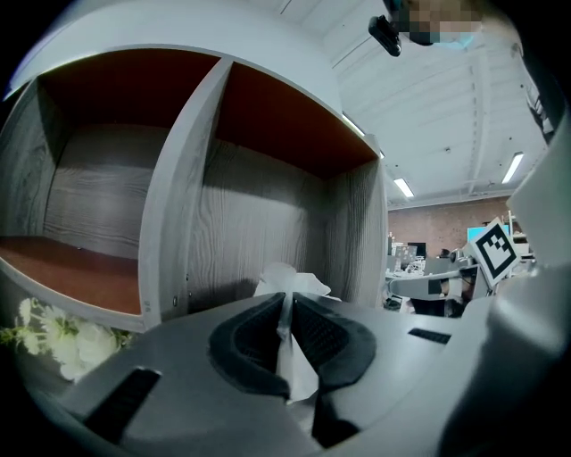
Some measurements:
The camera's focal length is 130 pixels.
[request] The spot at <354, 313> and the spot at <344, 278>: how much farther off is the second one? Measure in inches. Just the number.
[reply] 6.3
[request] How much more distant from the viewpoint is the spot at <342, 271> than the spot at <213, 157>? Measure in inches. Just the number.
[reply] 2.4
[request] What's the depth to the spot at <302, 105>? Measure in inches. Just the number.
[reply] 4.6
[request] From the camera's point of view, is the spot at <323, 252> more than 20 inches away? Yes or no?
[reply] no
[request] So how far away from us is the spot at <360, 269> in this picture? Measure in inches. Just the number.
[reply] 8.0
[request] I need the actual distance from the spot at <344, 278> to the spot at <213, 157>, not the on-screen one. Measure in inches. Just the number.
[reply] 11.8
